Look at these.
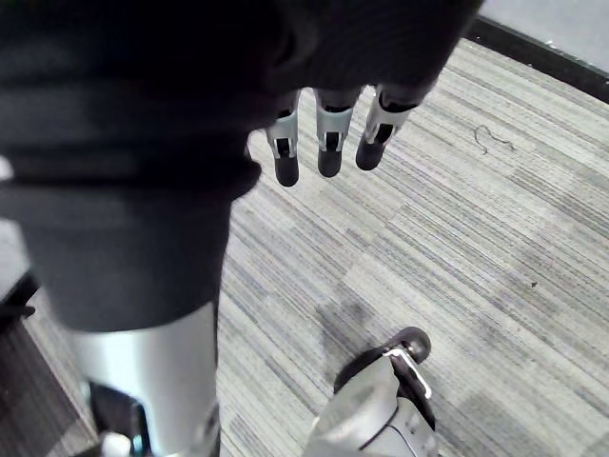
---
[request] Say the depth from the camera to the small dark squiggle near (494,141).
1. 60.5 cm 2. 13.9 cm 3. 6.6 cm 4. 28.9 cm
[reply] 1
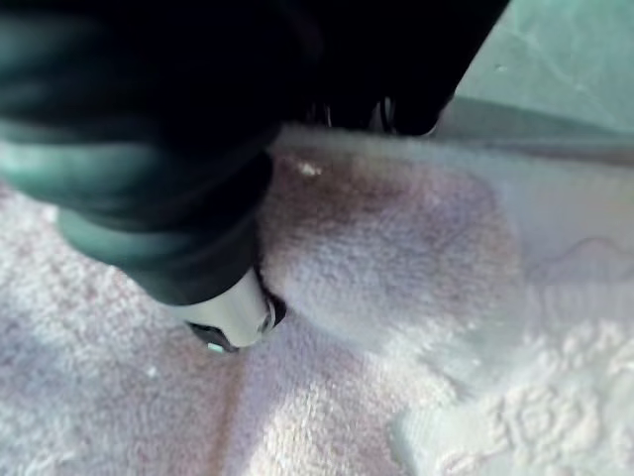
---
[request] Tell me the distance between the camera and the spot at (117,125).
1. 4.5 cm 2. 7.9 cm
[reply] 1
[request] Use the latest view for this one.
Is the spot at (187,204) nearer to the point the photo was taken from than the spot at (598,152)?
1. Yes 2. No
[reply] 1
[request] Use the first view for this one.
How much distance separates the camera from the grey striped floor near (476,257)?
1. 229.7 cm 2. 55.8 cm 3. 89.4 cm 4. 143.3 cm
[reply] 2
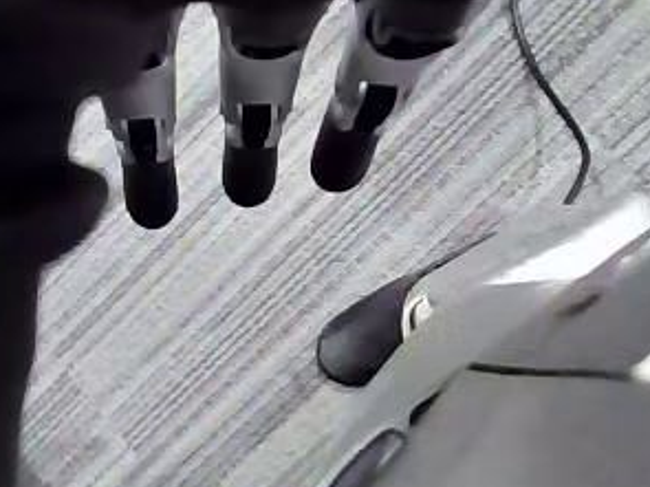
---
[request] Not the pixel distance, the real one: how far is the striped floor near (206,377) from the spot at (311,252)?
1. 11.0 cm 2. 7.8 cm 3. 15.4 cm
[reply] 3
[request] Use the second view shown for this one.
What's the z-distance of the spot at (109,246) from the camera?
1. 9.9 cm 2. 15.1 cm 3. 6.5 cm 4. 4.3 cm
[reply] 3
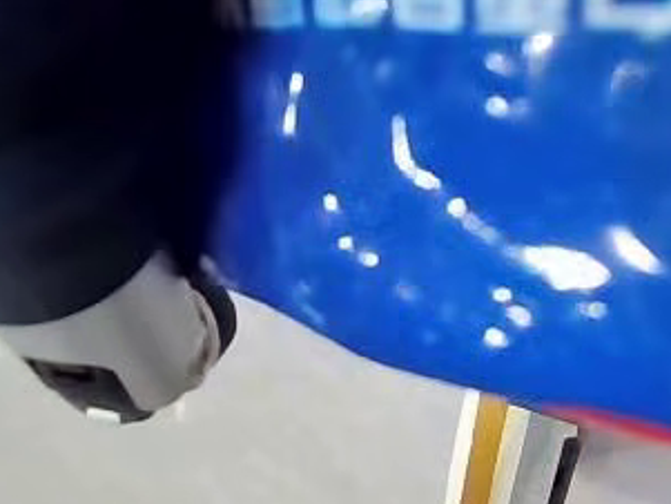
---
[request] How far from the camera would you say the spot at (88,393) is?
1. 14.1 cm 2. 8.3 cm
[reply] 2
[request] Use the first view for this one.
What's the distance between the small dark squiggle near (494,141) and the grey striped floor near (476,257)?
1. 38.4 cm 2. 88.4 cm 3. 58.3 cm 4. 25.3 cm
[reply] 4
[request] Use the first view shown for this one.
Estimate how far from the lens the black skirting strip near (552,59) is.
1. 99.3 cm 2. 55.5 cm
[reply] 2
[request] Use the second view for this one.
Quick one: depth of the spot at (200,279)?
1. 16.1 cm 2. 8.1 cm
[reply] 2
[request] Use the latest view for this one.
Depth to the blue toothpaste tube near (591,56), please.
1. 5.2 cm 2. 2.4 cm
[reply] 1
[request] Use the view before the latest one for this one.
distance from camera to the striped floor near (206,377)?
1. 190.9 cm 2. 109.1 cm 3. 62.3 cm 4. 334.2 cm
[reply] 3
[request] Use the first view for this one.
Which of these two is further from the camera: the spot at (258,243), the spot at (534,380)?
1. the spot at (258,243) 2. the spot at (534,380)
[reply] 1
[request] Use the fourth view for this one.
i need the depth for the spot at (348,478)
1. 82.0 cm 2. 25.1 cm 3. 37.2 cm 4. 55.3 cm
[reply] 4
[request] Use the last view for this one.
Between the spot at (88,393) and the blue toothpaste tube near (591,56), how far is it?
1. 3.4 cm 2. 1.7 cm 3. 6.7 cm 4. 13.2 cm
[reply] 3
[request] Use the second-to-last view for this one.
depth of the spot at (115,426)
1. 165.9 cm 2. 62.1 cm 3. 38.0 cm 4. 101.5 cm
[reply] 2
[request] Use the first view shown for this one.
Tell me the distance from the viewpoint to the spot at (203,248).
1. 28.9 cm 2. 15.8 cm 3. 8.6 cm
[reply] 3
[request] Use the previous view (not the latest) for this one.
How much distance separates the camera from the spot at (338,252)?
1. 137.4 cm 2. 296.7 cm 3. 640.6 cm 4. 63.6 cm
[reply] 4
